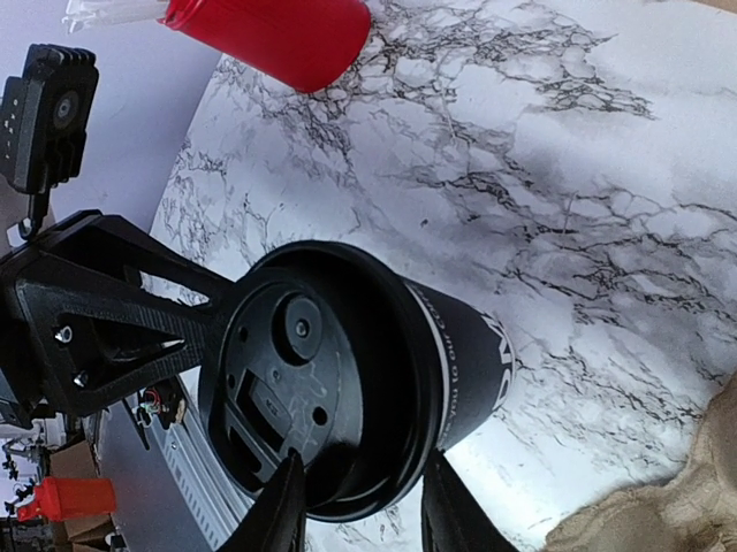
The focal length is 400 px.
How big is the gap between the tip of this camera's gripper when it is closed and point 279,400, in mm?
34

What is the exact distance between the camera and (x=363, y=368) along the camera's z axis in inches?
3.73

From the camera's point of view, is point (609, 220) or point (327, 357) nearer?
point (327, 357)

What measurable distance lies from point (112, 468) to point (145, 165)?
1.900ft

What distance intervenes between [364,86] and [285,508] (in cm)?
29.0

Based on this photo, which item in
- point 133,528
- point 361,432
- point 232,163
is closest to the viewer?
point 361,432

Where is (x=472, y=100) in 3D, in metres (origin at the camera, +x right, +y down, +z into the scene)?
(0.069, -0.105, 0.221)

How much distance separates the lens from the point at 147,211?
1.863 feet

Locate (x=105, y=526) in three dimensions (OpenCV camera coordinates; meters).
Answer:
(-0.553, 0.552, 0.619)

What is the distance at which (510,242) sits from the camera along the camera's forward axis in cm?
19.6

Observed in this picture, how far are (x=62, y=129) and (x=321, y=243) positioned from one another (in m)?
0.114

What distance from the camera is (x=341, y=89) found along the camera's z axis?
0.997 feet

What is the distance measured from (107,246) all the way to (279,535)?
14.6 cm

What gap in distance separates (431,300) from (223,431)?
8.5 cm

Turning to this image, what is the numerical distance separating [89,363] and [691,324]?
0.253m

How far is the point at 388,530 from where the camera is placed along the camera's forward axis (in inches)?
8.37

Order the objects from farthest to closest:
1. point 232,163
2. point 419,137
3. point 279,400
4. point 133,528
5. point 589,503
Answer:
point 133,528
point 232,163
point 419,137
point 589,503
point 279,400

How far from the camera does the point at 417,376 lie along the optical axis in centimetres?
9.8

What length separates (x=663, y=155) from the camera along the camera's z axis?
14.5 cm

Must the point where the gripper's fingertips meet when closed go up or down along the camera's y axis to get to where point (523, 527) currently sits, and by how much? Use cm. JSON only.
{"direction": "down", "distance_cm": 7.8}

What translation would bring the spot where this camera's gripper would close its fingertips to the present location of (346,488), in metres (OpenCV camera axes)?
(-0.005, 0.006, 0.002)

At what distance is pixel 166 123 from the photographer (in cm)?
52.5

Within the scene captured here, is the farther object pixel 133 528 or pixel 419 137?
pixel 133 528

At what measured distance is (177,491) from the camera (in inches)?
15.90

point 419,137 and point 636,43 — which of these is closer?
point 636,43

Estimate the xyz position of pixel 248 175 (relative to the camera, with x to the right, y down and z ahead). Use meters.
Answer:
(-0.110, -0.097, 0.377)

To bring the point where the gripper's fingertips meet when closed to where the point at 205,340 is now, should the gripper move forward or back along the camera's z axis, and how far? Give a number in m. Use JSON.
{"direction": "forward", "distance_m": 0.039}
